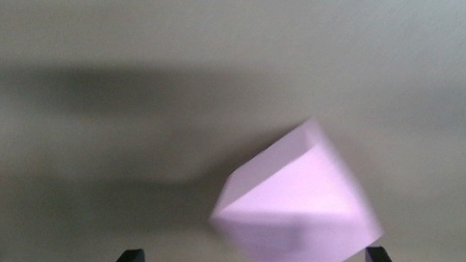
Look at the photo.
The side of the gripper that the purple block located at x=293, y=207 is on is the right.
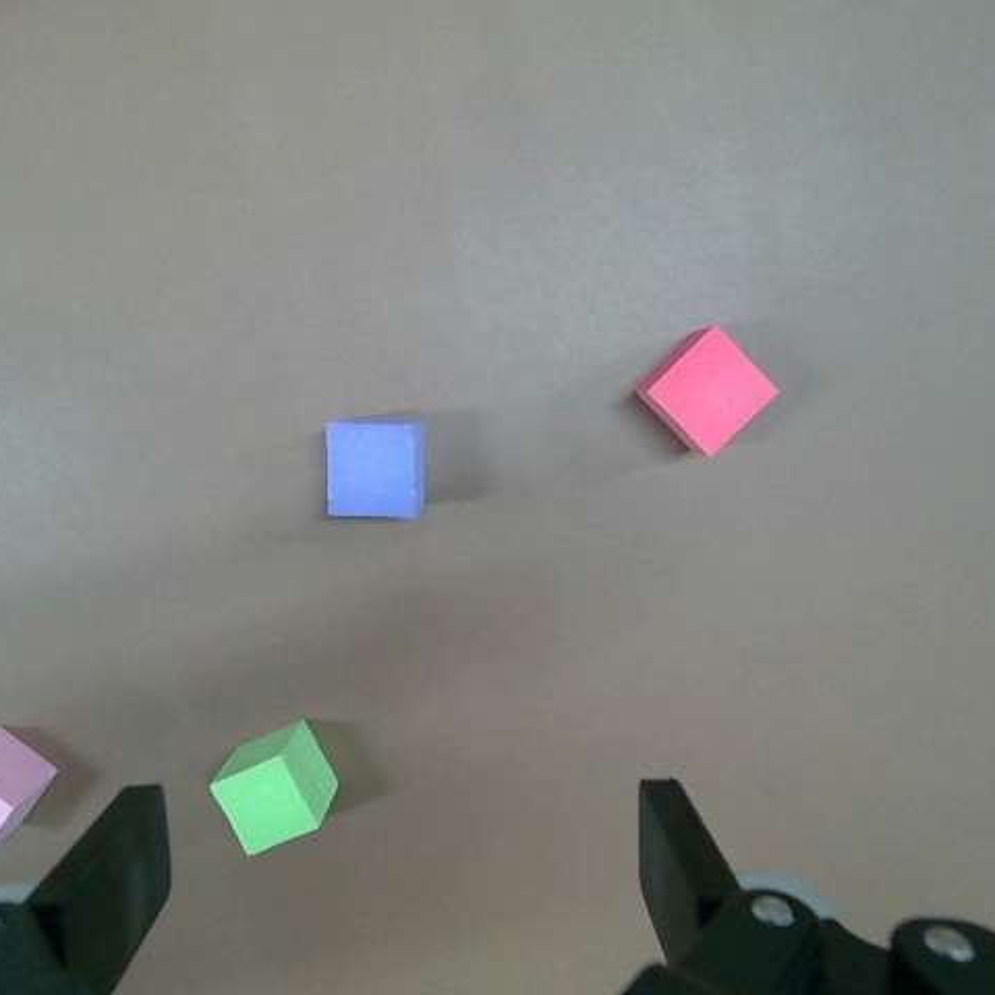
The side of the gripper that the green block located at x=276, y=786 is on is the left.
